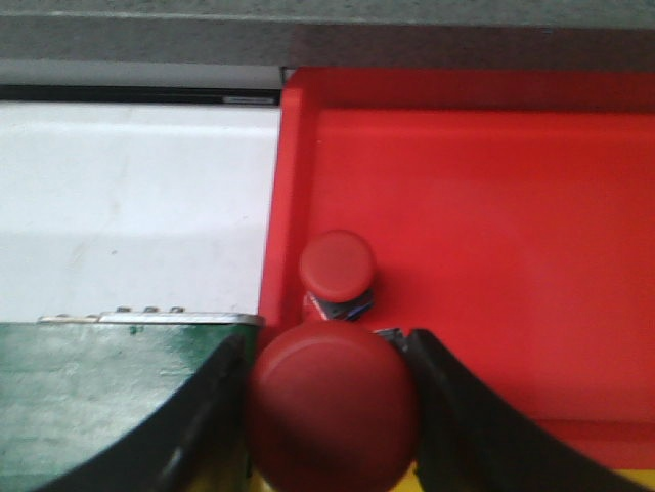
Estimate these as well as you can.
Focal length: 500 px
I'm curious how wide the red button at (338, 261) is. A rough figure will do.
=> 4cm
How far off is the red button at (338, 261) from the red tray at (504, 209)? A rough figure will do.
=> 15cm
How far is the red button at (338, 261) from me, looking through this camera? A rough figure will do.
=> 25cm
